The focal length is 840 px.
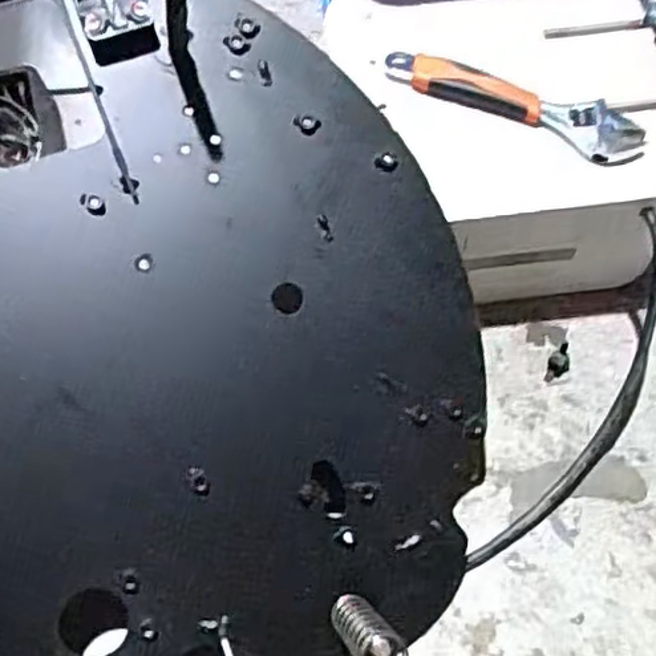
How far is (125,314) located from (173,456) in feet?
0.30

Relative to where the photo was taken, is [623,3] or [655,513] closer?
[655,513]

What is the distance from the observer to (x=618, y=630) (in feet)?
1.72

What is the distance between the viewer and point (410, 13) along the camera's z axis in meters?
0.65

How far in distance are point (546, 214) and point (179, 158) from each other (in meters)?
0.24

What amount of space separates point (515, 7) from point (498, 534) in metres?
0.40

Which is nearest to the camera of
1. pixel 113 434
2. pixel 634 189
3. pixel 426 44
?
pixel 113 434

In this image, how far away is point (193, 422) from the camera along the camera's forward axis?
19.88 inches

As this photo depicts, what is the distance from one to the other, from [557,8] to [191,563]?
19.33 inches

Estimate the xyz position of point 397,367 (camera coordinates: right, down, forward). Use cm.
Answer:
(4.5, 2.5, 53.5)

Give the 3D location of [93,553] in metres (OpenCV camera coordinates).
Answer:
(-0.137, 0.131, 0.484)

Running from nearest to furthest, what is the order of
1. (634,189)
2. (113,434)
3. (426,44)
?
(113,434) < (634,189) < (426,44)

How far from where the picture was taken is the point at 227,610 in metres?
0.49

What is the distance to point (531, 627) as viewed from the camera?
523 millimetres

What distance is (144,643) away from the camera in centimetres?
48.2

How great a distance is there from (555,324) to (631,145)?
0.14 meters

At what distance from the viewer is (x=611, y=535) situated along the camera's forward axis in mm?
553

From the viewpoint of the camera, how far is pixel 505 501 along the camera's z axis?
564mm

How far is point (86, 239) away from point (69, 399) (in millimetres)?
98

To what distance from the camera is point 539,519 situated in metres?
0.56

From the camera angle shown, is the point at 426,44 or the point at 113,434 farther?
the point at 426,44

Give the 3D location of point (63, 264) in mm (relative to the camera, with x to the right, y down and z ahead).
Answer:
(-161, -38, 506)

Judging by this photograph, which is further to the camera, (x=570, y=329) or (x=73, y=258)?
(x=570, y=329)
